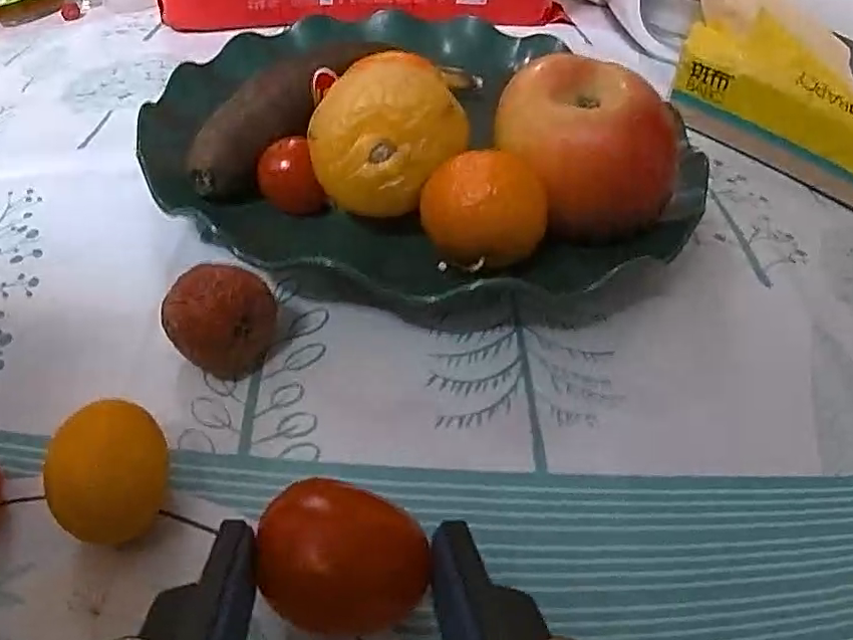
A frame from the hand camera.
Compared with the brownish-red round fruit near (220, 313), does the apple have more room between it and the photo's bottom edge?
yes
To shove the apple toward the middle of the image, which side of it do you press on, left or right?
right
If this photo were rotated 180 degrees, which side of the brownish-red round fruit near (220, 313) would the apple be on: right or left?
left
If y increases upward from the bottom of the image, is the y of the brownish-red round fruit near (220, 313) minus the y of the apple positive or negative?
negative
